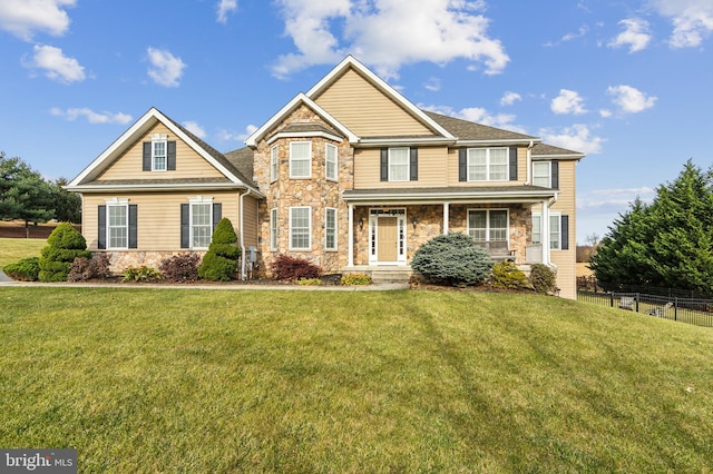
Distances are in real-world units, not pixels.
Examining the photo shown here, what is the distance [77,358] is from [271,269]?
9.88 meters

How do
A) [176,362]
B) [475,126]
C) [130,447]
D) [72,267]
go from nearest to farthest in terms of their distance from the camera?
[130,447] → [176,362] → [72,267] → [475,126]

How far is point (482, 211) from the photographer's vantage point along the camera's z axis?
16.0 metres

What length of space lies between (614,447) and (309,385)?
349 cm

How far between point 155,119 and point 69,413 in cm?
1438

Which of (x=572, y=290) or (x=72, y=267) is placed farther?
(x=572, y=290)

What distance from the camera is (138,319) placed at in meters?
7.21

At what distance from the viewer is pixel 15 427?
12.1 feet

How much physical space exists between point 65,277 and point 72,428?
12.8m

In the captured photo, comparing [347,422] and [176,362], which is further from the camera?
[176,362]

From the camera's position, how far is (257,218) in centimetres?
1638

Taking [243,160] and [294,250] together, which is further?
[243,160]

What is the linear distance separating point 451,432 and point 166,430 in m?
3.02

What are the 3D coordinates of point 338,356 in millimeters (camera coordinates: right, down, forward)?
(-295, 1923, 5750)

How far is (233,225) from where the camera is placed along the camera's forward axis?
583 inches

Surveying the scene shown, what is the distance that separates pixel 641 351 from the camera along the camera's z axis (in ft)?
21.9

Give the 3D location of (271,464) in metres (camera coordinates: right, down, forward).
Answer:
(-0.78, 2.09, 3.29)

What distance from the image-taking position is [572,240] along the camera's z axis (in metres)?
18.0

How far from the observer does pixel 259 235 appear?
16.3 meters

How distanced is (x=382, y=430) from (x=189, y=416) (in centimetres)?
213

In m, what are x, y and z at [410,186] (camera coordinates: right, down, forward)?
(2.43, -2.28, 16.08)

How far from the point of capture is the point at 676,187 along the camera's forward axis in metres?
20.9

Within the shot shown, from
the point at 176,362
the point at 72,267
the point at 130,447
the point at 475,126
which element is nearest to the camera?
the point at 130,447
